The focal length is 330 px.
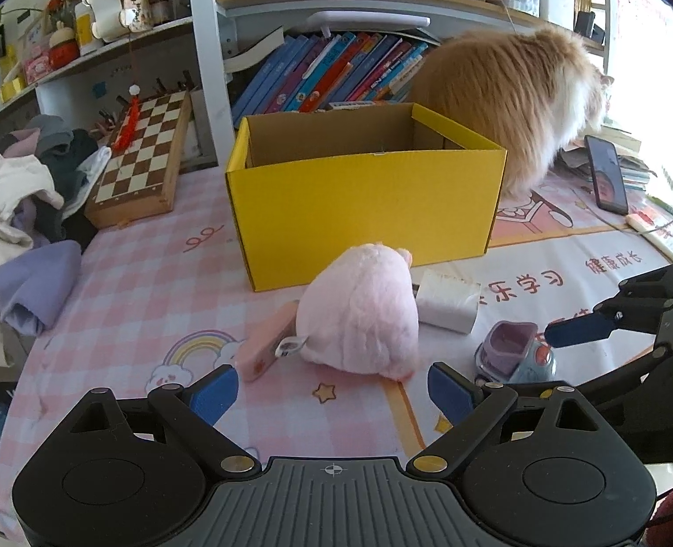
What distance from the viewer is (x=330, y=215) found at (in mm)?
255

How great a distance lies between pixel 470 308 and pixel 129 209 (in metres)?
0.452

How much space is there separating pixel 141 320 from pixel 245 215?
0.147 meters

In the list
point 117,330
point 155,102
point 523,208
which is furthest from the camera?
point 155,102

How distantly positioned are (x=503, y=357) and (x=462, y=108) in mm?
353

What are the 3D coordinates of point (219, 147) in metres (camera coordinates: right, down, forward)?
(-0.210, -0.230, 0.539)

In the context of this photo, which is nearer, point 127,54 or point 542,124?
point 542,124

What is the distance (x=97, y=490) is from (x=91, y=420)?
37 millimetres

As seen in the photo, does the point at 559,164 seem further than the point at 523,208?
Yes

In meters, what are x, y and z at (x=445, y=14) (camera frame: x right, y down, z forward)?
(0.242, -0.581, 0.534)

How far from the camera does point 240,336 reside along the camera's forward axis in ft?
0.832

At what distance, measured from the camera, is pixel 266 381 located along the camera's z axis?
0.724 ft

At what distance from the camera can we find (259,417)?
19.9 centimetres

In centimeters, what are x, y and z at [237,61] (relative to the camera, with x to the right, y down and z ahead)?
(-17.5, -38.1, 48.1)

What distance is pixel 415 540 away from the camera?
3.8 cm

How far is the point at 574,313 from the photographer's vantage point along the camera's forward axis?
25.2 cm

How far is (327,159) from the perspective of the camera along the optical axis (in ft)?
0.738

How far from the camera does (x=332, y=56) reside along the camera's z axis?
54.3cm

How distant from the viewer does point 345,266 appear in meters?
0.204

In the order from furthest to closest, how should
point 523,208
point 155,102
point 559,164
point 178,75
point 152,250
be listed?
1. point 178,75
2. point 559,164
3. point 155,102
4. point 523,208
5. point 152,250

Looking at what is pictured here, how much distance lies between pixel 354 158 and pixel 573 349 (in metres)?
0.238

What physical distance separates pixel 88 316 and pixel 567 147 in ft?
2.516

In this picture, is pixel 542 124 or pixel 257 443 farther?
pixel 542 124
